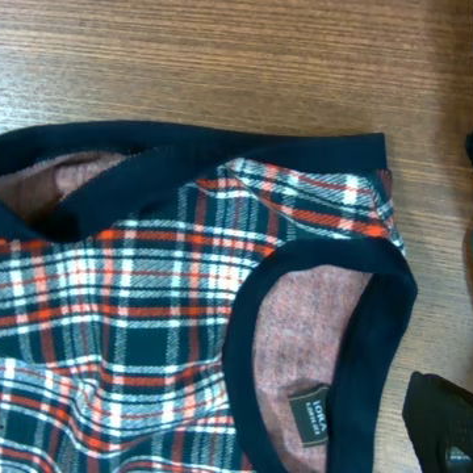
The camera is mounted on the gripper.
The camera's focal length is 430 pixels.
**Question:** Answer left or right: which side of the hand is the navy-trimmed armhole at [367, 255] on in the photo?
**Answer:** right

**Question:** I need the navy-trimmed armhole at [367, 255] at the plaid at [90, 317]. Do I move it left or right in the picture?
**Answer:** left

**Question:** Moving 20 cm along the pointing direction, do the gripper's fingertips undershoot the plaid at [90, 317]? Return a boolean.
**Answer:** false

